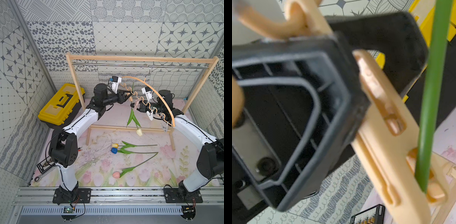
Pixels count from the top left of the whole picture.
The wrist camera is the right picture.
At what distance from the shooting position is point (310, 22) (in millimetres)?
82

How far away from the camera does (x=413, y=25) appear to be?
7.4 centimetres

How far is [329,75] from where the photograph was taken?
6.4 cm

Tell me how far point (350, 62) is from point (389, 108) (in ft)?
0.095

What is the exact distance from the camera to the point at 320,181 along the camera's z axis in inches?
4.05

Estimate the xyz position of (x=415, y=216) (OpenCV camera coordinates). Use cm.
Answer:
(2.1, 2.9, 7.2)

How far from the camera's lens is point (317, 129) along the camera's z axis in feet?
0.262

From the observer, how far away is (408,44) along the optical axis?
77 millimetres

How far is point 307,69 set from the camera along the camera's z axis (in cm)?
7.1

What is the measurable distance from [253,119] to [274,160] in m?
0.018

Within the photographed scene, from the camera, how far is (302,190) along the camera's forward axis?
0.336 feet

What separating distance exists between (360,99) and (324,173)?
4.2 cm

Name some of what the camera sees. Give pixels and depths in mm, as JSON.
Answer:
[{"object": "clothespin", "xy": [391, 152], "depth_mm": 75}]

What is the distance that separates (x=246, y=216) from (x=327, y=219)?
0.711m

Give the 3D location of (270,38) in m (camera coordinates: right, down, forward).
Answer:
(-0.020, -0.020, 0.085)
